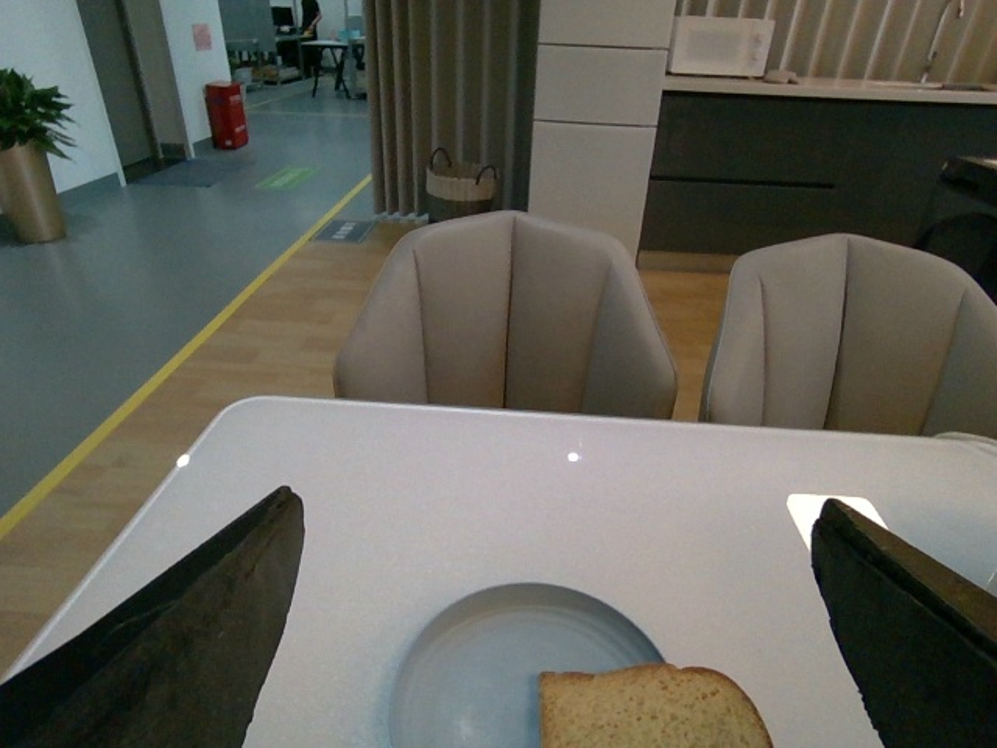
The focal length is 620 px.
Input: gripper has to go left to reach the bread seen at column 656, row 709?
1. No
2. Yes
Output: 1
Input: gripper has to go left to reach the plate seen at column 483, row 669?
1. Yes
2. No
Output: 1
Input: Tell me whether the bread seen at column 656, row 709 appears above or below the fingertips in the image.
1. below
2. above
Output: 1
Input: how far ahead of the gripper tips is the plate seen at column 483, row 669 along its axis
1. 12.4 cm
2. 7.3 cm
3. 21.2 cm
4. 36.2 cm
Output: 3
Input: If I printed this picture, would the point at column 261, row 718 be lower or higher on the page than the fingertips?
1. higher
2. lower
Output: 2
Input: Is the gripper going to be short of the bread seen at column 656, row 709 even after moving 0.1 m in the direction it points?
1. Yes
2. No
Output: 1
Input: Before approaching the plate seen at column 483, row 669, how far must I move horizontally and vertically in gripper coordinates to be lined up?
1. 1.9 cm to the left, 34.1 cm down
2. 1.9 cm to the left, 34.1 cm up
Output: 1
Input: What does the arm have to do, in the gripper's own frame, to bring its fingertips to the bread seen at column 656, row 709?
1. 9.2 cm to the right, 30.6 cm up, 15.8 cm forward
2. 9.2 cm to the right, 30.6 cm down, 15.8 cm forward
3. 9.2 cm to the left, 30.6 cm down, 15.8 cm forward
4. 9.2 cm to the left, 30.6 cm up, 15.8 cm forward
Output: 2
